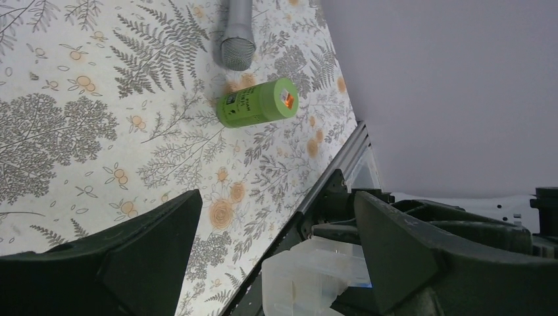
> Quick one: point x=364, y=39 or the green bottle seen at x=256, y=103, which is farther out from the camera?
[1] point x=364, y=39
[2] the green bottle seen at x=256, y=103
[1] point x=364, y=39
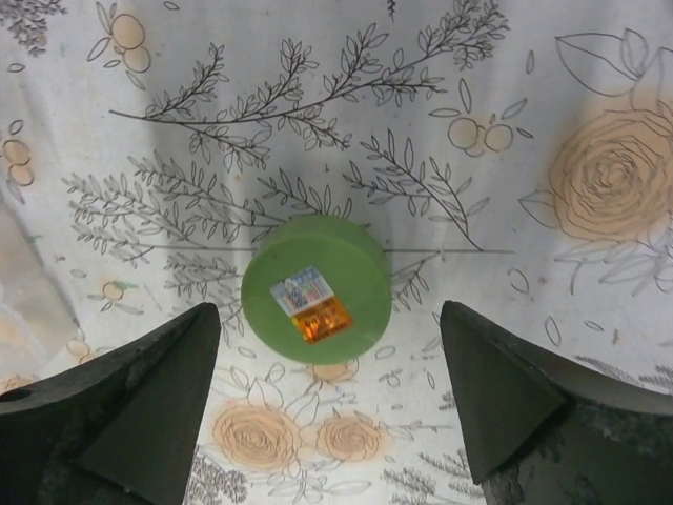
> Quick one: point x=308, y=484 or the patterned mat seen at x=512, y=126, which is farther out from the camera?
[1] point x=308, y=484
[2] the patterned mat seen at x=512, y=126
[1] point x=308, y=484
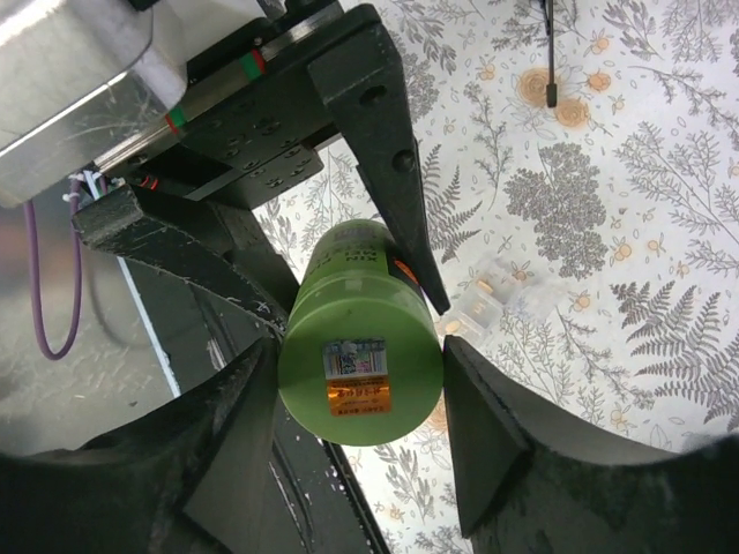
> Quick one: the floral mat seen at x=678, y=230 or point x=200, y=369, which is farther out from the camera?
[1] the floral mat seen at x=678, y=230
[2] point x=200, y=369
[2] point x=200, y=369
